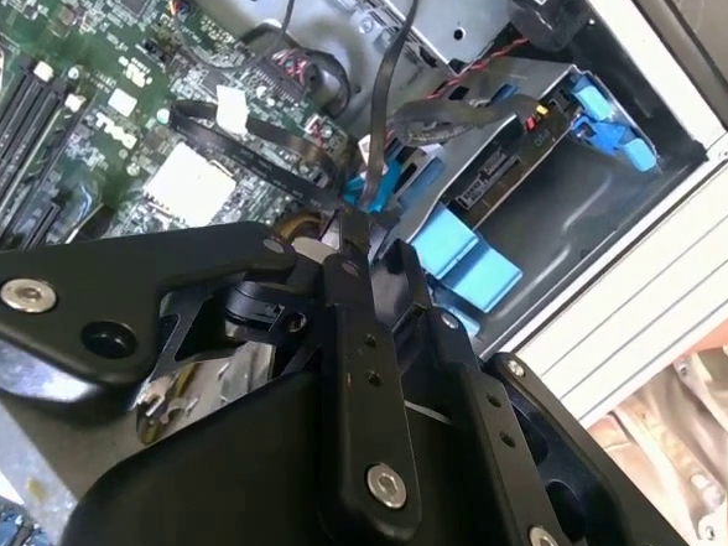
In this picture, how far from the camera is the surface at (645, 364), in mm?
It's 478 millimetres away.
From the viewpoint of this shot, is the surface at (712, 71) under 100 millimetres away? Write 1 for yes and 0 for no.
0
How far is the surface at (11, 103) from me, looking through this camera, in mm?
Estimated at 277 millimetres.
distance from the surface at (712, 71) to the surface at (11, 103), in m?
Best guess: 0.347 metres.
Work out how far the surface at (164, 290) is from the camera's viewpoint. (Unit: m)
The camera is 0.080 metres from the surface at (164, 290).
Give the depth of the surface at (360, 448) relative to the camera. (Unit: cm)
I'd estimate 6.8 centimetres.
